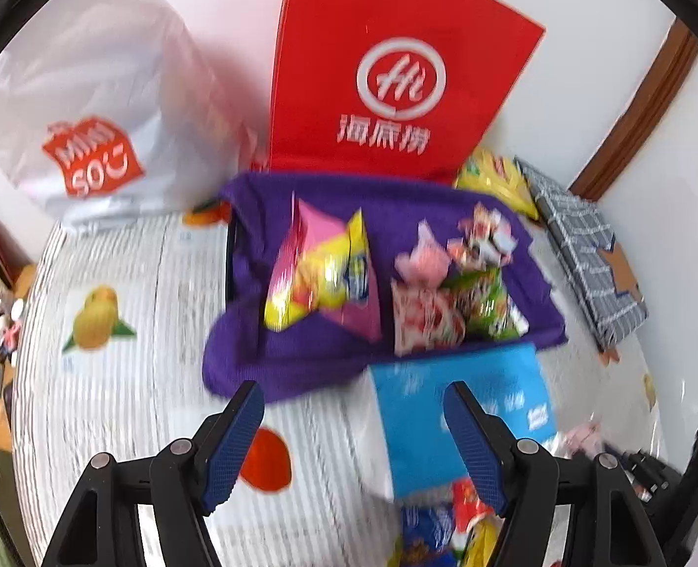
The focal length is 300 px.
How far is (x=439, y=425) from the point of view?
6.62 inches

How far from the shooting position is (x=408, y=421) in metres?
0.167

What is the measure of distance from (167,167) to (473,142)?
1.026 feet

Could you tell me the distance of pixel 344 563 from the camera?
0.493 feet

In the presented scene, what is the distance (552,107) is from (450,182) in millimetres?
305

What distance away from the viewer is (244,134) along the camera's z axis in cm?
29.9

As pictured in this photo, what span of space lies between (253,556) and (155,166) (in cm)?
31.7

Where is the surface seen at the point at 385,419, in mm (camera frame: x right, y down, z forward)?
(21, 80, 167)

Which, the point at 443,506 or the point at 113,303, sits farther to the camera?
the point at 113,303

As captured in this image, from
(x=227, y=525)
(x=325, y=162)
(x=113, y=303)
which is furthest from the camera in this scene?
(x=325, y=162)

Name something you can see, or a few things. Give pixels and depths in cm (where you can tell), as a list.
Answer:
- pink-and-yellow chip bag (320, 275): 21.0 cm
- purple towel (280, 359)

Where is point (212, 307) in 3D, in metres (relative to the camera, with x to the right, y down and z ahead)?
(-0.116, 0.019, 0.239)

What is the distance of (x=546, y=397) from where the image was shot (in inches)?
7.76

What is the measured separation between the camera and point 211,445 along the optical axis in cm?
7.0

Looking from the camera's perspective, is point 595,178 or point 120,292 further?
point 595,178

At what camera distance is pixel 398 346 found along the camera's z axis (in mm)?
245

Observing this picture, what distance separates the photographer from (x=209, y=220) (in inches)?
11.29

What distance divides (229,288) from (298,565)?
0.217 m
